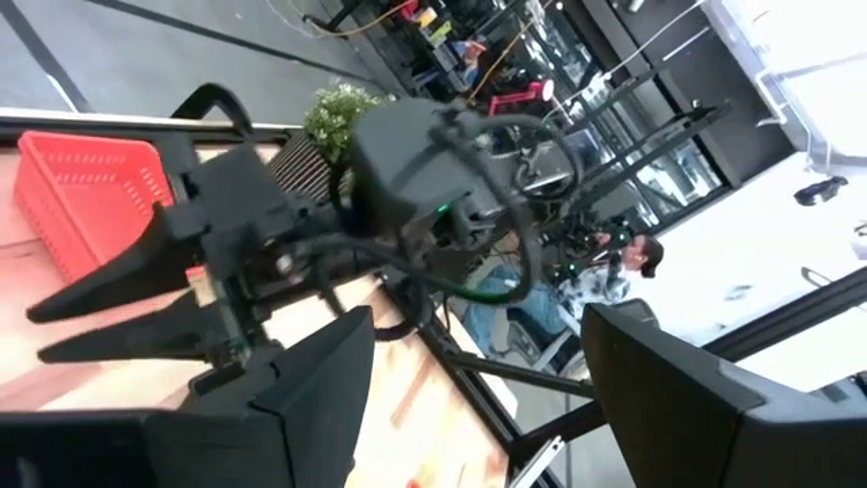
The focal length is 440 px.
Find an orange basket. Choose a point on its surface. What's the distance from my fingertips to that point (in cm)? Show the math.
Where the fingertips would meet: at (478, 325), depth ≈ 11.0 cm
Orange basket: at (91, 183), depth ≈ 43.1 cm
Forward = object depth - fingertip depth = 43.1 - 11.0 = 32.1 cm
Right of the fingertips ≈ -35.4 cm
Down from the fingertips ≈ -8.3 cm
Straight-line distance = sqrt(forward^2 + right^2 + down^2) = sqrt(32.1^2 + (-35.4)^2 + (-8.3)^2) = 48.5 cm
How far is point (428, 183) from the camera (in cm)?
21.6
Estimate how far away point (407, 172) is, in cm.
21.2
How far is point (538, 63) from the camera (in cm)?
415.3
